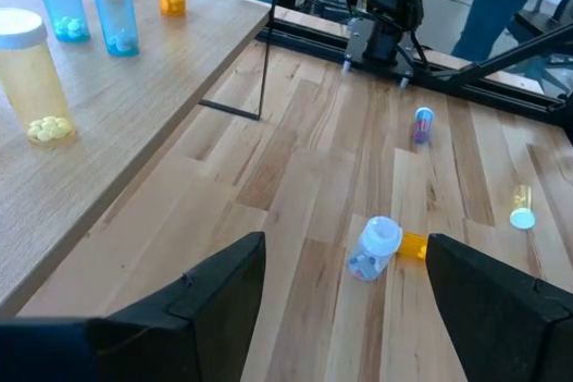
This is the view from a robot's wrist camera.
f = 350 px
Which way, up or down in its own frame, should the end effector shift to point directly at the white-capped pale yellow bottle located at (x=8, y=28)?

Up

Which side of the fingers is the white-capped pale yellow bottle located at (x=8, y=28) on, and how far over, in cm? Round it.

Left by 14 centimeters

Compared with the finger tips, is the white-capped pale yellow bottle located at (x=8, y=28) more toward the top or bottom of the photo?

Top

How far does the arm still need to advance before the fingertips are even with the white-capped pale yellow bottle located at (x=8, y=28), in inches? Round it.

Around 3 inches

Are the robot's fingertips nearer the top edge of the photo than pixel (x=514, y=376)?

Yes

